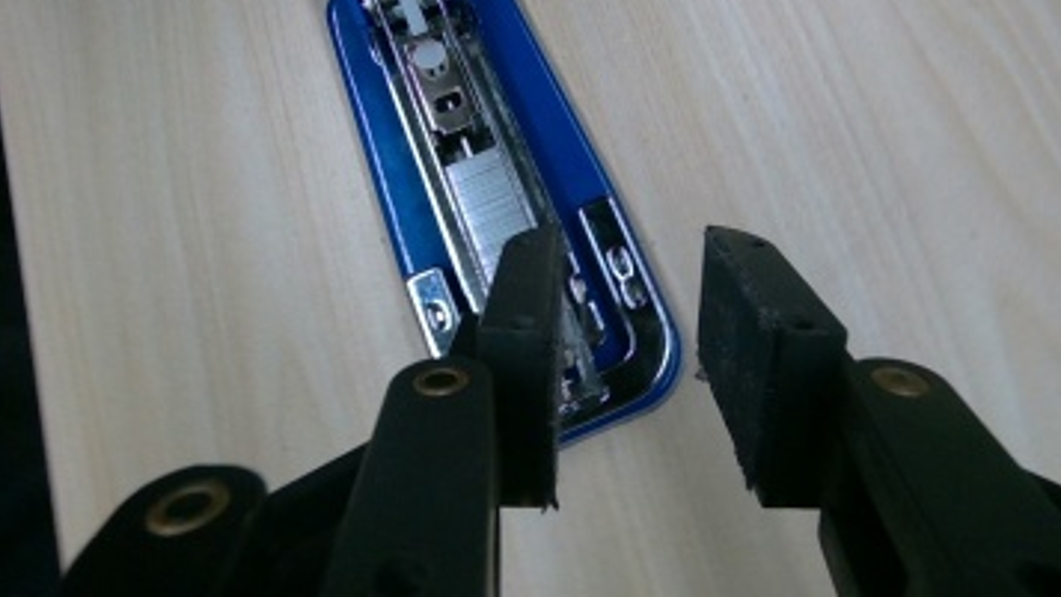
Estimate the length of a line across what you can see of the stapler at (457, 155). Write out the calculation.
Real size: about 5.2 cm
Edge pixels: (376, 189), (568, 109)
Size in the image = sqrt((568 - 376)^2 + (189 - 109)^2) = 208 px
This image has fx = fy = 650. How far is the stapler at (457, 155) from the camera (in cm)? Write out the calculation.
Distance from the camera = focal length * real size / size in the image = 650 * 5.2 / 208 = 16.2 cm
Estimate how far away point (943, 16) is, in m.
0.178
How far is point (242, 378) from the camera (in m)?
0.166
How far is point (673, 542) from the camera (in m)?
0.153
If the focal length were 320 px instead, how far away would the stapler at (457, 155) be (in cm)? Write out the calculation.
Distance from the camera = focal length * real size / size in the image = 320 * 5.2 / 208 = 8.0 cm
